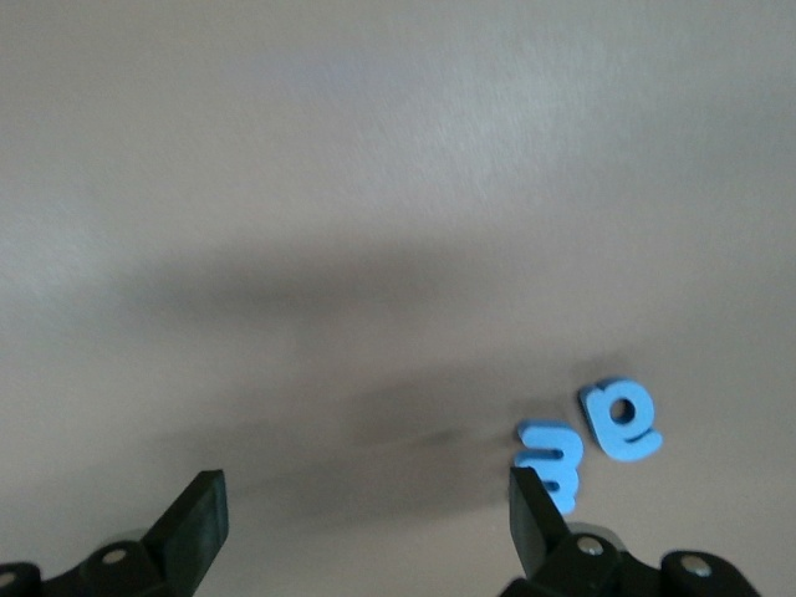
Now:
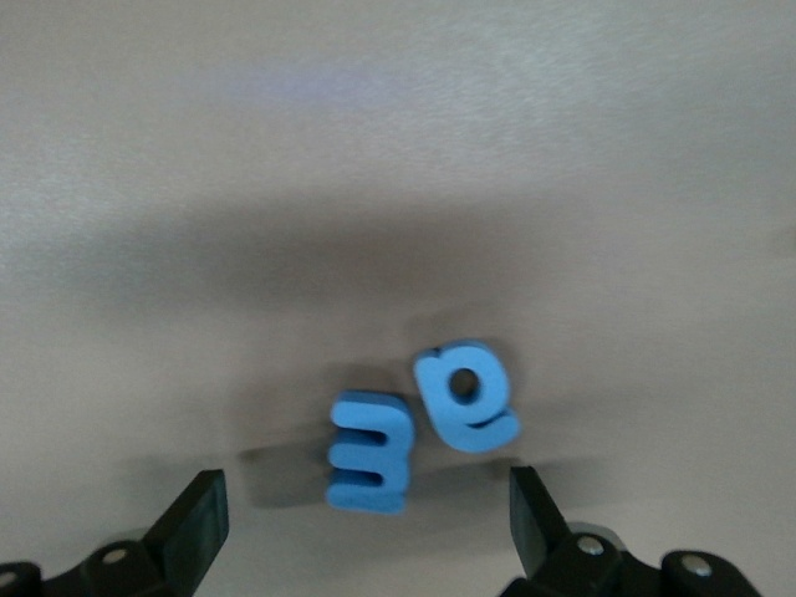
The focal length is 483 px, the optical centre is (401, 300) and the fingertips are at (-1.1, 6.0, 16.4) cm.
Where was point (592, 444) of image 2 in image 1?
[718, 452]
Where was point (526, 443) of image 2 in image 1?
[667, 452]
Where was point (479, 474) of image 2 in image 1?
[632, 477]
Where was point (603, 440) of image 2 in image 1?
[726, 448]
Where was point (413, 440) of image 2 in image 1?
[582, 455]
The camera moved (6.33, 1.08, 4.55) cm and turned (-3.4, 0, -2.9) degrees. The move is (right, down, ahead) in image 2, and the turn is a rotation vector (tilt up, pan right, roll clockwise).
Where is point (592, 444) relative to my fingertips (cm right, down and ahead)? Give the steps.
Same point in image 1: (718, 452)
Lens distortion: small
Without the rotation = (718, 452) rotated by (3.4, 0, 2.9) degrees = (705, 436)
Disparity in x = 705 − 592 = 113 px
Pixels from centre = 705 − 401 = 304 px
Depth = (focal length × move right − pixels from centre × move ahead) ÷ disparity = (483 × 6.33 − 304 × 4.55) ÷ 113 = (3057.39 − 1383.2) ÷ 113 = 1674.19 ÷ 113 = 14.8 cm
Right of the camera = (x − centre x) × depth ÷ focal length = (592 − 401) × 14.8 ÷ 483 = 5.9 cm
Down from the camera = (y − centre y) × depth ÷ focal length = (444 − 300) × 14.8 ÷ 483 = 4.4 cm
From the fingertips = (right, down, depth) − fingertips = (5.9, 4.4, 14.8) − (-1.1, 6.0, 16.4) = (7.0, -1.6, -1.6) cm
Would the fingertips close on that exact spot? no
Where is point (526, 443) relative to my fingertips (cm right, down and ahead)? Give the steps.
Same point in image 1: (667, 452)
Lens distortion: small
Without the rotation = (667, 452) rotated by (3.4, 0, 2.9) degrees = (655, 434)
Disparity in x = 655 − 526 = 129 px
Pixels from centre = 655 − 401 = 254 px
Depth = (focal length × move right − pixels from centre × move ahead) ÷ disparity = (483 × 6.33 − 254 × 4.55) ÷ 129 = (3057.39 − 1155.7) ÷ 129 = 1901.69 ÷ 129 = 14.7 cm
Right of the camera = (x − centre x) × depth ÷ focal length = (526 − 401) × 14.7 ÷ 483 = 3.8 cm
Down from the camera = (y − centre y) × depth ÷ focal length = (443 − 300) × 14.7 ÷ 483 = 4.4 cm
From the fingertips = (right, down, depth) − fingertips = (3.8, 4.4, 14.7) − (-1.1, 6.0, 16.4) = (4.9, -1.6, -1.7) cm
Would the fingertips close on that exact spot? maybe
